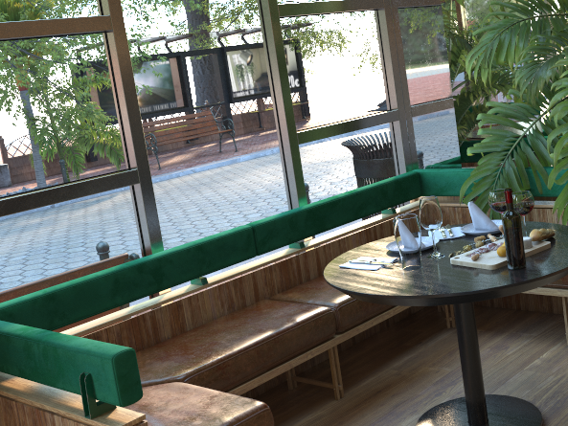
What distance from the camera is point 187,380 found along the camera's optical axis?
3.42m

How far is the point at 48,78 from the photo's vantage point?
3732 mm

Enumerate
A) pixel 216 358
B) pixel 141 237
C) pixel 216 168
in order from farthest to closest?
pixel 216 168, pixel 141 237, pixel 216 358

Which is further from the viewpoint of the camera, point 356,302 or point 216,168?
point 216,168

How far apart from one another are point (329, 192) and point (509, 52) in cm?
131

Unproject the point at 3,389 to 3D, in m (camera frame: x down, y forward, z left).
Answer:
(0.60, 3.10, 0.96)

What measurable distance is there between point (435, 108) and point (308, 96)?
85 centimetres

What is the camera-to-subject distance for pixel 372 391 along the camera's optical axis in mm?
4128

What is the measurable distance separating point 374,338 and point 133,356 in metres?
2.46

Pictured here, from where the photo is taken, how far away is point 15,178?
3.65 meters

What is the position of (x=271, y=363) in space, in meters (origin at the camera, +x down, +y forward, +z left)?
(0.64, 3.72, 0.05)

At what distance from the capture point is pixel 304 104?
478 centimetres

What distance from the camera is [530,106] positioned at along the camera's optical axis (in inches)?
187

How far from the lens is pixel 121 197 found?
3991mm

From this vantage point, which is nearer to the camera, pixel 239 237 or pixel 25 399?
pixel 25 399

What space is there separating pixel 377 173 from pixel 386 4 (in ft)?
3.45

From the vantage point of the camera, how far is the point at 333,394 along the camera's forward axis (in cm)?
417

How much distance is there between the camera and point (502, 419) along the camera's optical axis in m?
3.52

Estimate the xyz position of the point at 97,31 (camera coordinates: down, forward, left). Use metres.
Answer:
(-0.80, 3.82, 0.82)

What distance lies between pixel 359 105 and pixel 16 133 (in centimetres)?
215

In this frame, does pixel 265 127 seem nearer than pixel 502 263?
No

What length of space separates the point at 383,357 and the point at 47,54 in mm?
2264

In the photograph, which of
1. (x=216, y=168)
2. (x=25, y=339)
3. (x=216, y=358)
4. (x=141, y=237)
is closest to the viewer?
(x=25, y=339)
